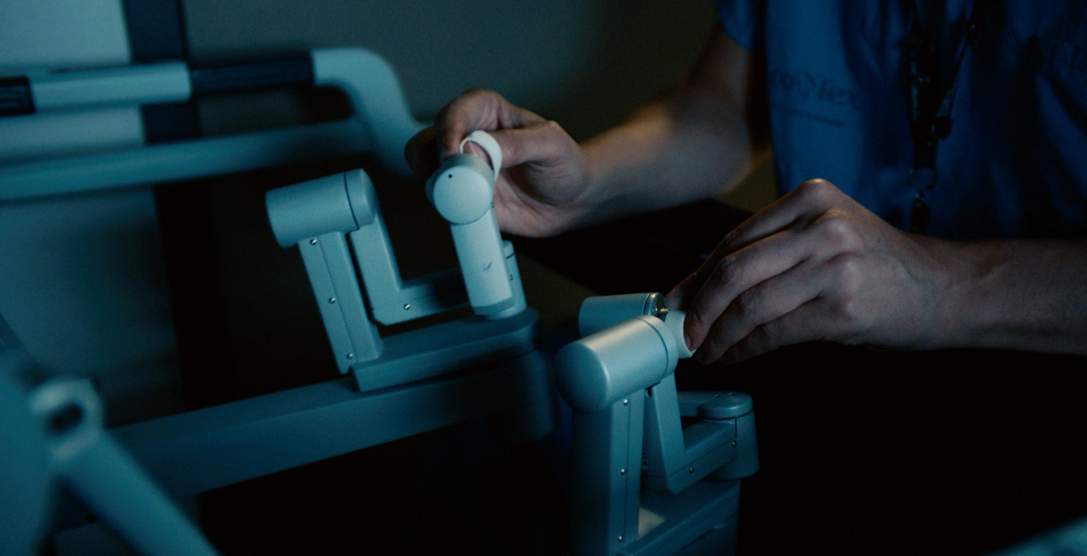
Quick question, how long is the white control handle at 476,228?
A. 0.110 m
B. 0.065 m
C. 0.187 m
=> A.
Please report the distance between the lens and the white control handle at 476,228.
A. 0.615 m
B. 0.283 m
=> A.
